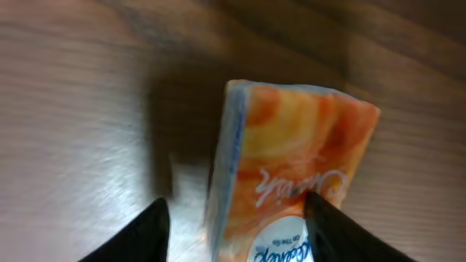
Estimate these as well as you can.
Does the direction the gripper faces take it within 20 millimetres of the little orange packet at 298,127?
No.
